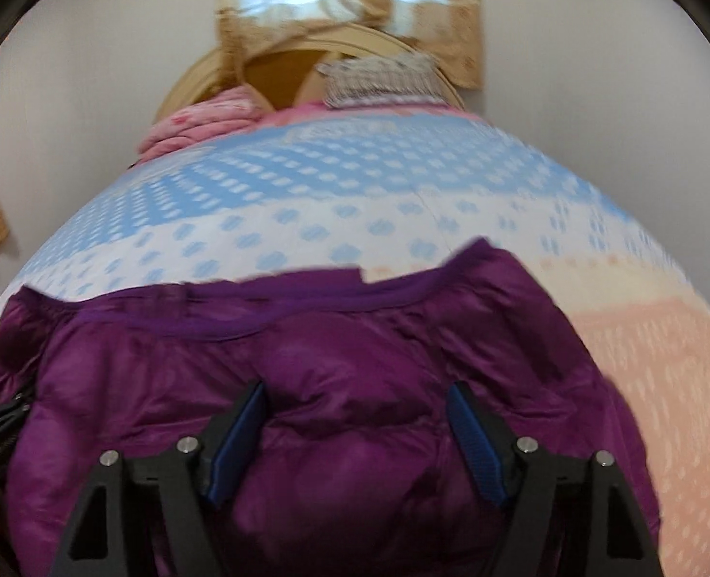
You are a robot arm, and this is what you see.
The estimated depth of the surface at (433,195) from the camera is 35 cm.
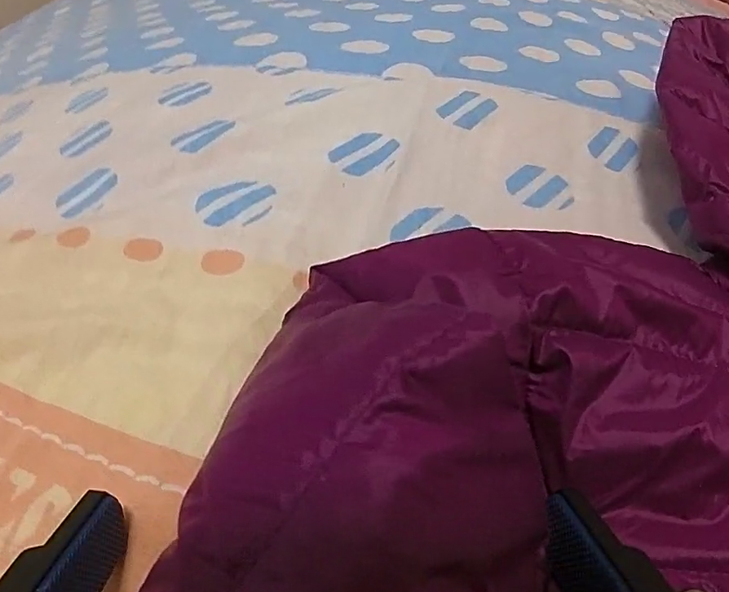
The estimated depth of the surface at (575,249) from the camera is 13 cm.
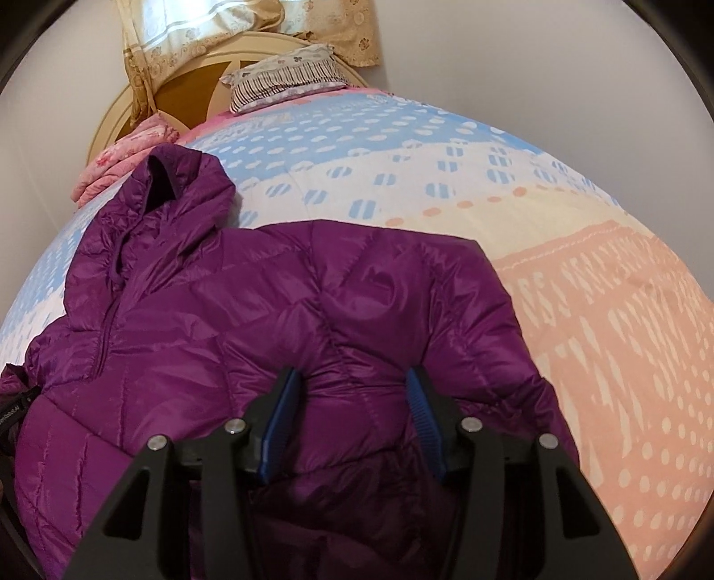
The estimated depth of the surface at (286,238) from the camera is 18 cm.
